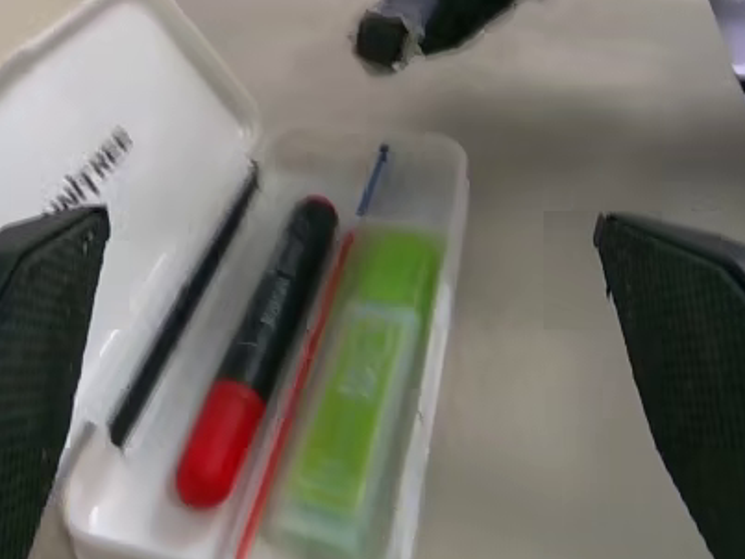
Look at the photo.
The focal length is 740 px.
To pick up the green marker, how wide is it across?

~1 inch

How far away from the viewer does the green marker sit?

~8 inches

